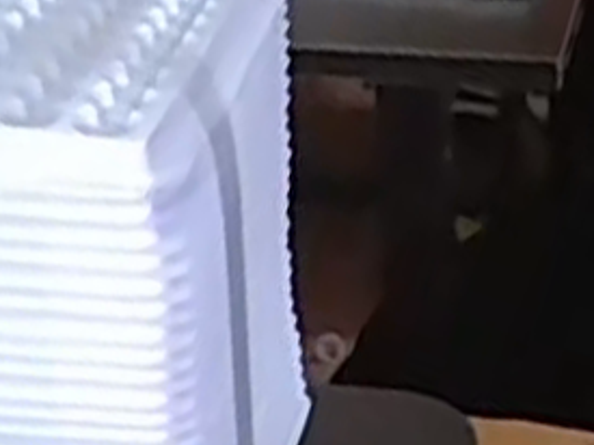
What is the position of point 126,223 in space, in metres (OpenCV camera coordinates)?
(-0.035, 0.000, 0.345)

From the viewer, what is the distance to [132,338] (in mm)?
356

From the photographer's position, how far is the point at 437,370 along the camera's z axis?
1.16 m

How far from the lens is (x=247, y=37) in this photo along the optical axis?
41.7 cm

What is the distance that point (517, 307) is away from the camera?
44.38 inches

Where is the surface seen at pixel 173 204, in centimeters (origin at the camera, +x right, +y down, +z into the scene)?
(-2.5, -0.4, 34.5)

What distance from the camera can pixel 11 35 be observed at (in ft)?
1.27

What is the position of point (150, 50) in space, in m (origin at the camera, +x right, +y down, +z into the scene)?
(-0.033, -0.039, 0.382)

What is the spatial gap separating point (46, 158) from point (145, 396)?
0.189ft

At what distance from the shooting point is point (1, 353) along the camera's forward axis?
0.36m

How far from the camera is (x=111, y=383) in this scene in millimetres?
362

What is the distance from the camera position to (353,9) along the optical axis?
32.72 inches

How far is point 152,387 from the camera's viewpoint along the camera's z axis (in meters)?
0.36
